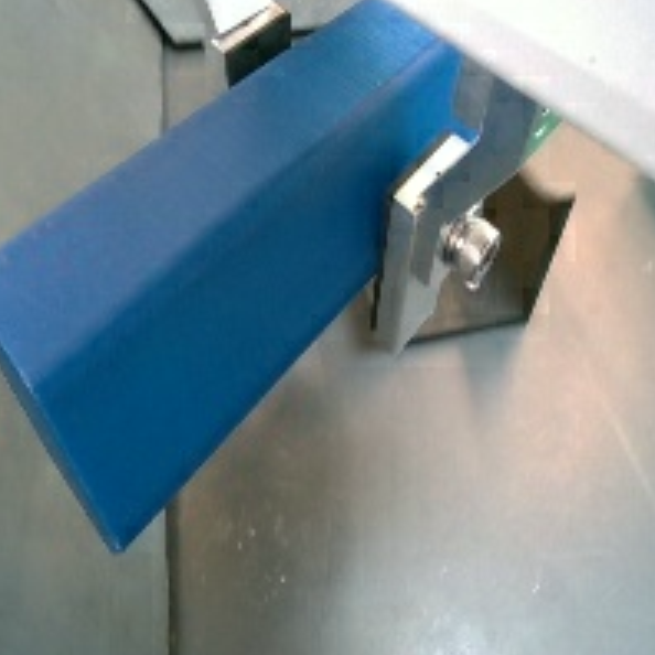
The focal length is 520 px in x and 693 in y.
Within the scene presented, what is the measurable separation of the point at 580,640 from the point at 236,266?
228 millimetres

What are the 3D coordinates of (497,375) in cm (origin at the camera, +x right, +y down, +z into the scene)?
(10.1, 2.2, 31.1)

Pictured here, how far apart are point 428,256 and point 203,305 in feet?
0.167

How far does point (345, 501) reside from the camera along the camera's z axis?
267 millimetres

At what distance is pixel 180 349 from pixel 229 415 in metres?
0.019

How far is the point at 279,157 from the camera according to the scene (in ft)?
0.327

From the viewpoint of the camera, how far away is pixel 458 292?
0.332m

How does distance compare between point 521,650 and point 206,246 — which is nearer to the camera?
point 206,246

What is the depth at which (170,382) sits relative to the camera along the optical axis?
0.088m

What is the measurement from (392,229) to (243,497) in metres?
0.182

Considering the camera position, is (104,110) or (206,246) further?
(104,110)

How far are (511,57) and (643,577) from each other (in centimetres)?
26.0

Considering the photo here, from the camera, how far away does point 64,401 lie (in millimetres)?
74

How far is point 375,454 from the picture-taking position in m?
0.281

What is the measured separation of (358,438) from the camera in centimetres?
28.6

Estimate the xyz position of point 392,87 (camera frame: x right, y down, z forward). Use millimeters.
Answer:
(14, -40, 116)

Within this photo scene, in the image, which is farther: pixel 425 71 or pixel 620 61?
pixel 425 71

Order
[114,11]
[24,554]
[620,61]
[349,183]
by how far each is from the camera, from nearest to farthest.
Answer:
1. [620,61]
2. [349,183]
3. [24,554]
4. [114,11]

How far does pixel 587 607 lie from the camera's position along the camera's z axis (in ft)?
0.807

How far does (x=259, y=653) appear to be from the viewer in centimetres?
22.9

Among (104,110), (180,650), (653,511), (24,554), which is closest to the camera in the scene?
(24,554)

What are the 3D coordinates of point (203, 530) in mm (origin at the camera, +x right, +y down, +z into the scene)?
(-63, 77, 256)

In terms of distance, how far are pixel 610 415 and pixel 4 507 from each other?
30.6 cm
